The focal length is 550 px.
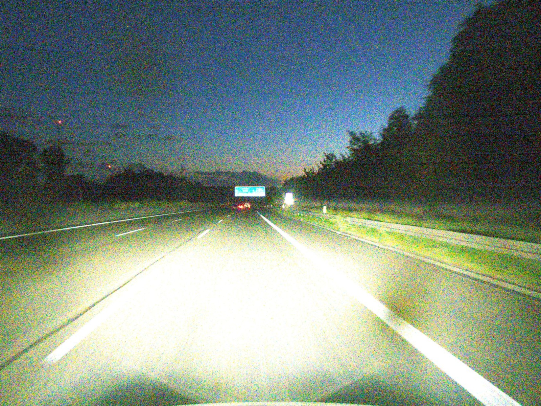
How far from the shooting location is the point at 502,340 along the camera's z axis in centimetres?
636

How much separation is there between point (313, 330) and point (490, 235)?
9.08 metres

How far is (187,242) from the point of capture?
2000cm

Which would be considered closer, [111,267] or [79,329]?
[79,329]

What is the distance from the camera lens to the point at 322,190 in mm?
58797

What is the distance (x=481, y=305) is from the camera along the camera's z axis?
8569mm

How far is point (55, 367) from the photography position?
191 inches

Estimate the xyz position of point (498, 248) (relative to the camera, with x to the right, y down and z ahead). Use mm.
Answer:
(5066, 959, 12285)

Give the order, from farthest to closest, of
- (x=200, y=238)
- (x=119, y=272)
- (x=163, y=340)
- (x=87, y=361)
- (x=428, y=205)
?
(x=428, y=205) > (x=200, y=238) > (x=119, y=272) > (x=163, y=340) > (x=87, y=361)

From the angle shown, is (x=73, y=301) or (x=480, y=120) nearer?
(x=73, y=301)

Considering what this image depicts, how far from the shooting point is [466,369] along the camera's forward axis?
5.18 m

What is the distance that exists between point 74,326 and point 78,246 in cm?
1149

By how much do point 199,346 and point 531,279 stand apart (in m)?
7.16

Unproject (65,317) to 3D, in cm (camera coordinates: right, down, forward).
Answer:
(-266, 141, 701)

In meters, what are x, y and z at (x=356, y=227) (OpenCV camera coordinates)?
(4.13, 1.11, 26.53)

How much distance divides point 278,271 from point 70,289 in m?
4.64

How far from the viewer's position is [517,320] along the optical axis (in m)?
7.56

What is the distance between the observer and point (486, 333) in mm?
6734

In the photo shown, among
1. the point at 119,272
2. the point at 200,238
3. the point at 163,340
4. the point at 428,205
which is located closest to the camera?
the point at 163,340

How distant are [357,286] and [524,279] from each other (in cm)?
321

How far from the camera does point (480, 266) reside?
40.8 ft

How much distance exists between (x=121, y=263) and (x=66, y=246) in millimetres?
5271

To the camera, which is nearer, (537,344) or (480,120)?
(537,344)
